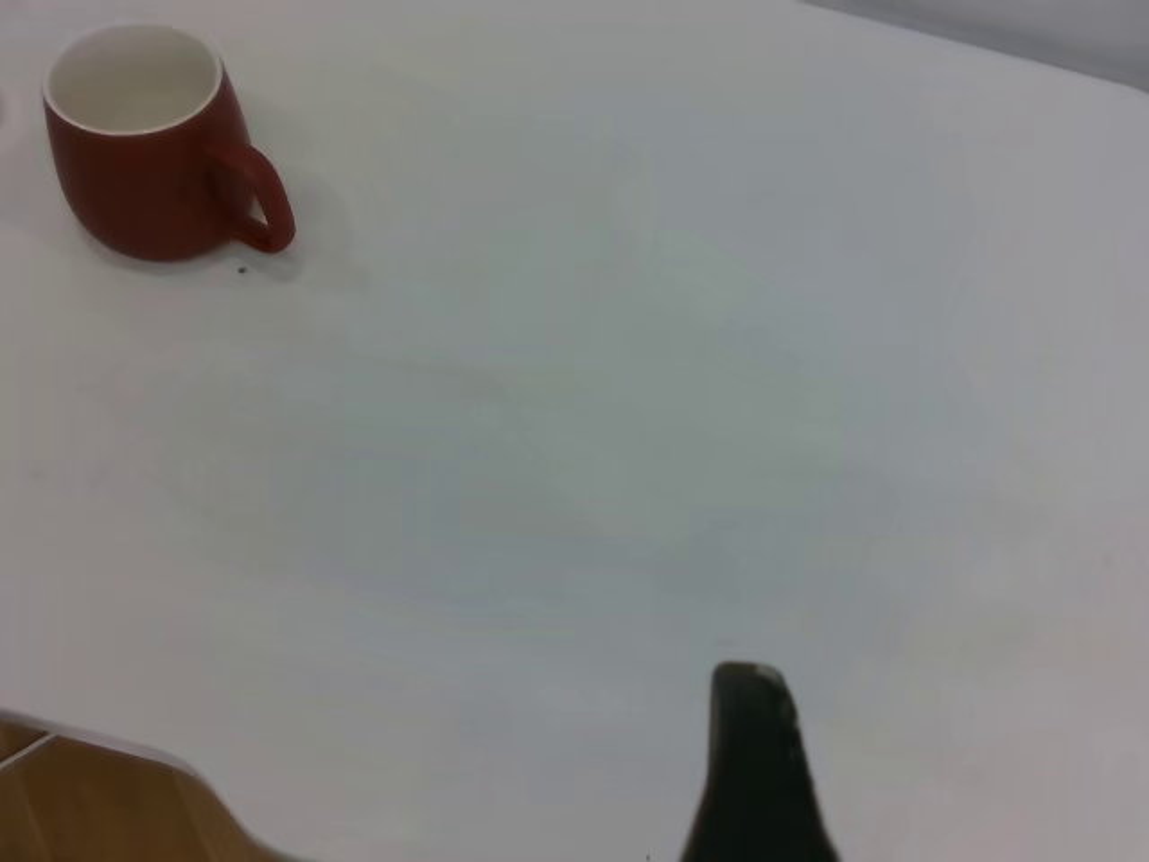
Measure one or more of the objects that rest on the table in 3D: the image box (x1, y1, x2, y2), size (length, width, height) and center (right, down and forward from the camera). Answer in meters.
1. red mug: [43, 23, 294, 260]; [0.105, 0.089, 0.087]; [-0.198, -0.141, 0.552] m

